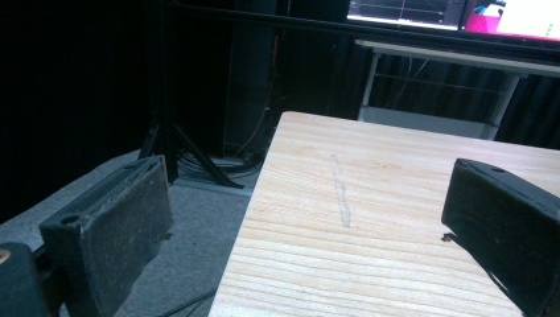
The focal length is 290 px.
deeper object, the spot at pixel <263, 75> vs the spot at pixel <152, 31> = The spot at pixel <263, 75>
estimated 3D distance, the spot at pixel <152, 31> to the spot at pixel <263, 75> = 52.2 centimeters
